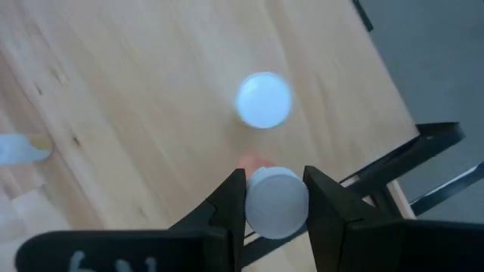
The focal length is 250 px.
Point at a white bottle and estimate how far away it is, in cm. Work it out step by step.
Pixel: (26, 148)
Edge pixels: (26, 134), (26, 163)
Apparent span = 163 - 134 = 29 px
Physical span ≈ 3.2 cm
Distance from the camera = focal length * physical span / apparent span = 250 * 3.2 / 29 = 27.6 cm
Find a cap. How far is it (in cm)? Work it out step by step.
Pixel: (265, 97)
Edge pixels: (263, 72), (263, 128)
Apparent span = 128 - 72 = 56 px
Physical span ≈ 2.5 cm
Distance from the camera = focal length * physical span / apparent span = 250 * 2.5 / 56 = 11.2 cm
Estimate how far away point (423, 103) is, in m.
1.12
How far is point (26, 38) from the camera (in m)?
0.30
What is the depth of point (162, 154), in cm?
16.9
